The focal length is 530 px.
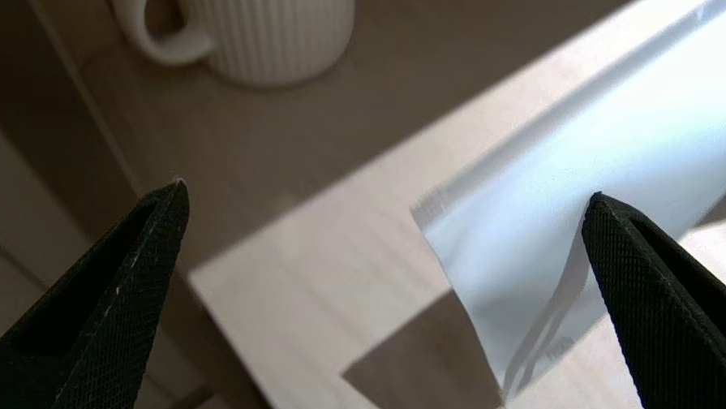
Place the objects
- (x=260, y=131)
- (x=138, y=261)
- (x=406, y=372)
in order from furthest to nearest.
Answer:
(x=260, y=131) > (x=406, y=372) > (x=138, y=261)

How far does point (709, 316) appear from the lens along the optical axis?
92mm

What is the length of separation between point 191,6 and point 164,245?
16.7cm

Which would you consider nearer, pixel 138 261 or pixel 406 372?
pixel 138 261

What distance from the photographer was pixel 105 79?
0.892ft

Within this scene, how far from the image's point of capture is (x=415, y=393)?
0.20 m

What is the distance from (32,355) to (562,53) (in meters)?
0.31

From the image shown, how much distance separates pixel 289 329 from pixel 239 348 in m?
0.02

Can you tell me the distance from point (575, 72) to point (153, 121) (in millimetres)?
230

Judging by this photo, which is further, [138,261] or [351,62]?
[351,62]

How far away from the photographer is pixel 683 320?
0.286 ft

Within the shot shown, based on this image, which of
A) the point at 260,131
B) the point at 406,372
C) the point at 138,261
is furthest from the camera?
the point at 260,131

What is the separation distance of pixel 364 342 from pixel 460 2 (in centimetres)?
22.1

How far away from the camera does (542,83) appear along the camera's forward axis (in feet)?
0.96

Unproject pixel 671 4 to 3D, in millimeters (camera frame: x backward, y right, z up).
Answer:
(-344, 196, 127)

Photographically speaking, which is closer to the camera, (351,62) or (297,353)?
(297,353)

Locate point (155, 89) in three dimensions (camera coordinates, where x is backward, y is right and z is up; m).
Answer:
(-0.271, -0.108, 0.059)

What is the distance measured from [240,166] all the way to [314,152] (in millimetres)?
36

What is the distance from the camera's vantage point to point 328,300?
0.22 metres

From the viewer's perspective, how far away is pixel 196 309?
204 mm

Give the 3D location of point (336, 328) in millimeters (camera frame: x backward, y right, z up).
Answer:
(-210, -11, -50)

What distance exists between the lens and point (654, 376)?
9.5 centimetres

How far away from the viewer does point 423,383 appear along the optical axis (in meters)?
0.20
